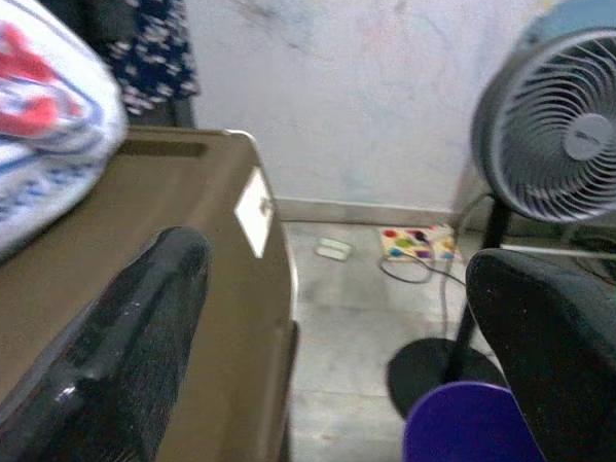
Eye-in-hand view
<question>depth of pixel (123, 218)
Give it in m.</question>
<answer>~0.304 m</answer>
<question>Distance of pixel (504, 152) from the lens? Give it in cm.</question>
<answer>~56.4 cm</answer>
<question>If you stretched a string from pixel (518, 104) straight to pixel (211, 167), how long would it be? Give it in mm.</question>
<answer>~413 mm</answer>
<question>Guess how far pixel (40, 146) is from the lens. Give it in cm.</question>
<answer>~26.0 cm</answer>
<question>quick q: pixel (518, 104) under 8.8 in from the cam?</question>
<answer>no</answer>
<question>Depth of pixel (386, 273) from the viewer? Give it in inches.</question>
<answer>~51.9 in</answer>
